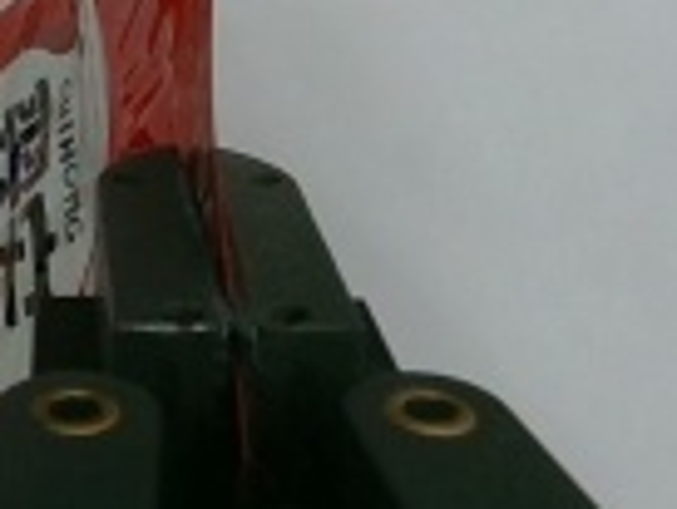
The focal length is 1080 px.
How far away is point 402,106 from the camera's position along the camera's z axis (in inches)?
11.34

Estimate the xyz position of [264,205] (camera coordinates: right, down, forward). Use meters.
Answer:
(-0.007, -0.005, 0.100)

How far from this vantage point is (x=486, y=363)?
265 mm

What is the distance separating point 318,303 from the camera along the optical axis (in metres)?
0.085

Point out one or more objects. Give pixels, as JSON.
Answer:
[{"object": "red foil", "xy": [86, 71]}]

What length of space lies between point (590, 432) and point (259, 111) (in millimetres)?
107

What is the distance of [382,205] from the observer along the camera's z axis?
0.890 ft

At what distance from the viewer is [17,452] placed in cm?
6.6

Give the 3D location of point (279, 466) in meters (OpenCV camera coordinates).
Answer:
(-0.005, 0.016, 0.081)

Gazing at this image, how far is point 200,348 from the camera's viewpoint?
81 millimetres

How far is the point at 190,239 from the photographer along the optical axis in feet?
0.305

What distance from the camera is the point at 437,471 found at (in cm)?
6.9

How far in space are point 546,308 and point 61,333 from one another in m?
0.205

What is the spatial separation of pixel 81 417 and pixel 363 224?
19.6 cm

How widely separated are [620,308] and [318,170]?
83mm
